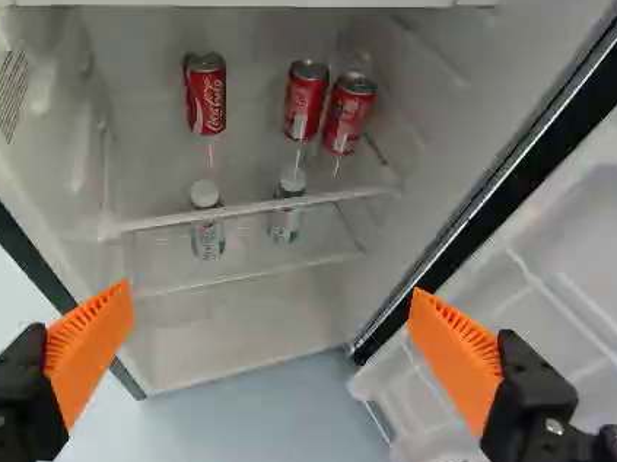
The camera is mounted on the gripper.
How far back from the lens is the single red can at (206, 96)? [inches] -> 17.9
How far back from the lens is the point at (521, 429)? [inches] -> 4.5
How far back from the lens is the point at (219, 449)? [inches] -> 23.2
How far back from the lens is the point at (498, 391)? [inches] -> 4.8
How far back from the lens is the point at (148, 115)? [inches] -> 21.6
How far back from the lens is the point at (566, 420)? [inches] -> 4.7
